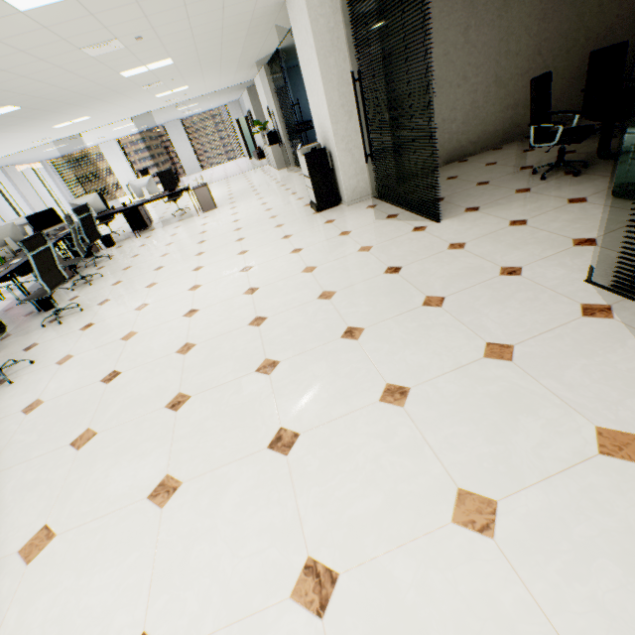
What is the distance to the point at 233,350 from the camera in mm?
2891

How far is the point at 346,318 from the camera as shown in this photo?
9.29 feet

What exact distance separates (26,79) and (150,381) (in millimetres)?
5329

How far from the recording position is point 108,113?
970 centimetres

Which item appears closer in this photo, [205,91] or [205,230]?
[205,230]

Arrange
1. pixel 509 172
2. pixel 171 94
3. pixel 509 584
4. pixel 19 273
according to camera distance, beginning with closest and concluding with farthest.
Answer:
pixel 509 584, pixel 509 172, pixel 19 273, pixel 171 94

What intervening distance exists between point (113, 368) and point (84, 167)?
303 ft

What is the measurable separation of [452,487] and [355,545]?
52cm

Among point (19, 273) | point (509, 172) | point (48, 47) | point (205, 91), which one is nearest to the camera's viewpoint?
point (48, 47)

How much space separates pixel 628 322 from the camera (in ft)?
6.55

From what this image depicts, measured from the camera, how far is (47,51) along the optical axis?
3.97 m

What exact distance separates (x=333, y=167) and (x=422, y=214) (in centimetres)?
208

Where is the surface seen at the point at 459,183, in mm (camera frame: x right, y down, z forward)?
(2282, -2155, 5090)

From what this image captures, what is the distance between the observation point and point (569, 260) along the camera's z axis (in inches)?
106

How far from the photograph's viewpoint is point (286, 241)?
196 inches

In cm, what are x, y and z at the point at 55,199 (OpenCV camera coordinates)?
(-1582, -709, 1914)

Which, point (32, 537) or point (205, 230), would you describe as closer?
point (32, 537)

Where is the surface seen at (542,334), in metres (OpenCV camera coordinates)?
(1.49, 0.11, 2.10)

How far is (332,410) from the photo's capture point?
2043 mm

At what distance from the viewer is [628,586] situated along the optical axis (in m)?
1.09

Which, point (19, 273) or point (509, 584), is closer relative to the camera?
point (509, 584)

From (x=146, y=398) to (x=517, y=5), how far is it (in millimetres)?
7924

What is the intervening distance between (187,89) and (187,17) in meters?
6.79
